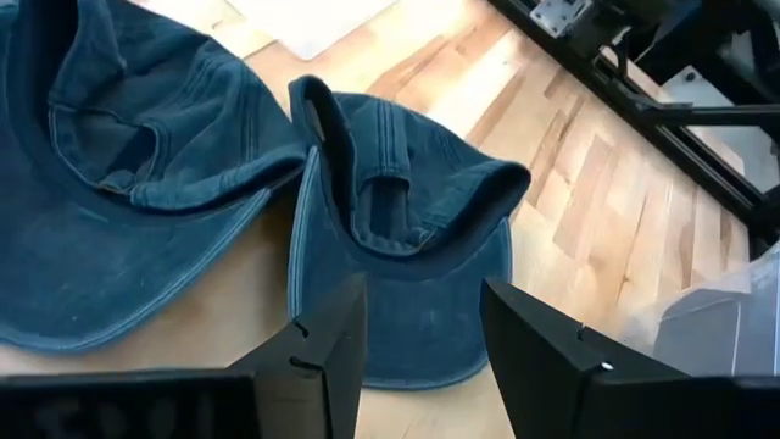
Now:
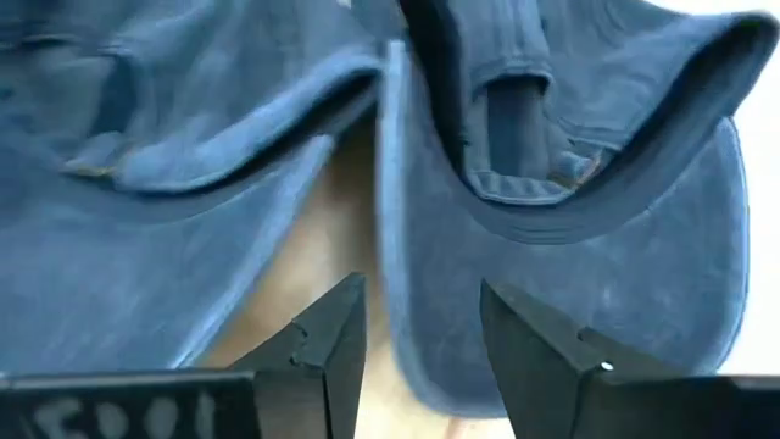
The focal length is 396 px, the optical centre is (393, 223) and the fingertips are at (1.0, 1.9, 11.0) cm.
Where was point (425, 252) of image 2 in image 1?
[315, 266]
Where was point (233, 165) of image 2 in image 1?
[207, 198]
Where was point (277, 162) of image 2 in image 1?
[235, 201]
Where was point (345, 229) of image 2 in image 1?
[268, 257]
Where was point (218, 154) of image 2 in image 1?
[199, 191]
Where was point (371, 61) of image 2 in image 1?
[300, 154]
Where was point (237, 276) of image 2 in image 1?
[195, 264]
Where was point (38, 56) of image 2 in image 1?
[90, 119]
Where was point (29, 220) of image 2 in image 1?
[63, 215]
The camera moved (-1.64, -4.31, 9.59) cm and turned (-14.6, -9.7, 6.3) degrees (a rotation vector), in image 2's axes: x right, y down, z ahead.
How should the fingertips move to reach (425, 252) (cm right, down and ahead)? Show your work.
In image 1: (315, 266)
Lens distortion: small
Without the rotation = (315, 266) rotated by (14.6, 9.7, -6.3) degrees = (383, 169)
Shift in y = 169 - 252 = -83 px
Pixels from centre = 169 - 223 = -54 px
Depth = (focal length * move down - pixels from centre * move ahead) / shift = (396 * (-4.31) - (-54) * 9.59) / (-83) = (-1706.76 - (-517.86)) / (-83) = -1188.9 / (-83) = 14.3 cm
Right of the camera = (x - centre x) * depth / focal length = (425 - 393) * 14.3 / 396 = 1.2 cm
Down from the camera = (y - centre y) * depth / focal length = (252 - 223) * 14.3 / 396 = 1.0 cm
Offset = (right, down, depth) - fingertips = (1.2, 1.0, 14.3) - (1.0, 1.9, 11.0) = (0.2, -0.9, 3.3) cm
Between the fingers? no
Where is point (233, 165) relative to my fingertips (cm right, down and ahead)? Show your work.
In image 1: (207, 198)
Lens distortion: small
Without the rotation = (207, 198) rotated by (14.6, 9.7, -6.3) degrees = (271, 115)
Shift in y = 115 - 165 = -50 px
Pixels from centre = 115 - 223 = -108 px
Depth = (focal length * move down - pixels from centre * move ahead) / shift = (396 * (-4.31) - (-108) * 9.59) / (-50) = (-1706.76 - (-1035.72)) / (-50) = -671.04 / (-50) = 13.4 cm
Right of the camera = (x - centre x) * depth / focal length = (233 - 393) * 13.4 / 396 = -5.4 cm
Down from the camera = (y - centre y) * depth / focal length = (165 - 223) * 13.4 / 396 = -2.0 cm
Offset = (right, down, depth) - fingertips = (-5.4, -2.0, 13.4) - (1.0, 1.9, 11.0) = (-6.4, -3.9, 2.4) cm
Between the fingers? no
